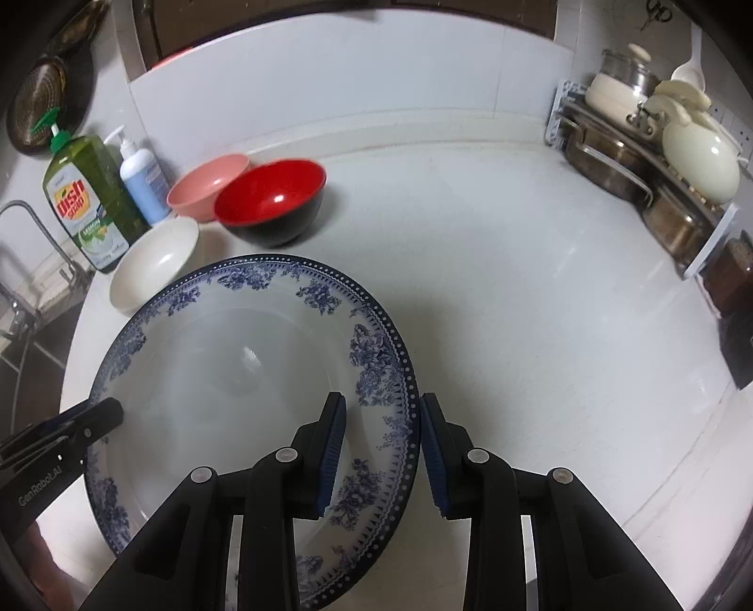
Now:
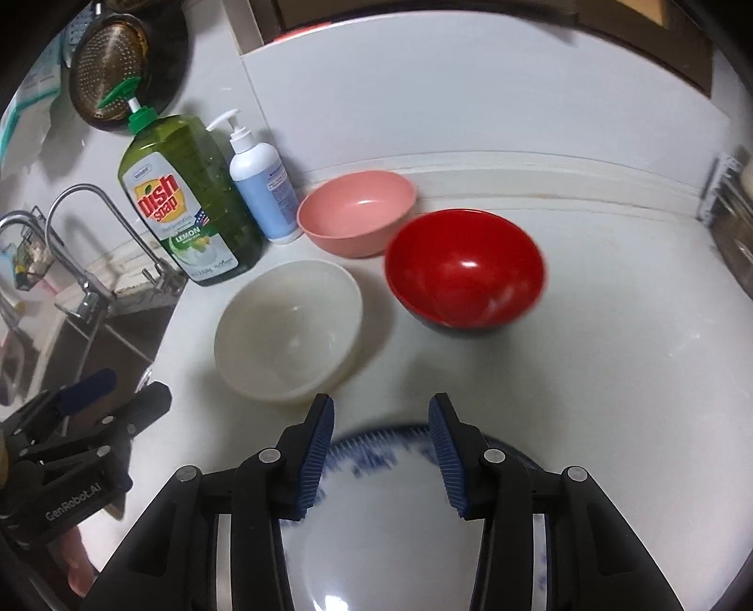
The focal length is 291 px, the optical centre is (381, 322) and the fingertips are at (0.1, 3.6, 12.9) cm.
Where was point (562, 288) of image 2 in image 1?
[379, 216]
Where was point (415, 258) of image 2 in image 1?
[239, 202]
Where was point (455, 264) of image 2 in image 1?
[268, 201]
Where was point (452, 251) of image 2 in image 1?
[265, 193]
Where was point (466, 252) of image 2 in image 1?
[277, 190]
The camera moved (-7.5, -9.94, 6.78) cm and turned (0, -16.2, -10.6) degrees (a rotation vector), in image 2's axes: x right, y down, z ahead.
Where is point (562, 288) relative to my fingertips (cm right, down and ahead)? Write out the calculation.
Match in image 1: (379, 216)
Lens distortion: too large to triangulate
Depth ≈ 24.6 cm
Right of the camera ≈ 17.9 cm
Down from the camera ≈ -3.4 cm
From the fingertips = (right, down, depth) - fingertips = (17.9, -3.4, 24.6) - (0.1, 3.6, 12.9) = (17.8, -7.0, 11.7) cm
Between the fingers? no
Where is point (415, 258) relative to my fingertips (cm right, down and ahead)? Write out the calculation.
Match in image 1: (239, 202)
Lens distortion: too large to triangulate
Depth ≈ 24.0 cm
Right of the camera ≈ 2.9 cm
Down from the camera ≈ -5.4 cm
From the fingertips = (right, down, depth) - fingertips = (2.9, -5.4, 24.0) - (0.1, 3.6, 12.9) = (2.8, -9.0, 11.1) cm
Between the fingers? no
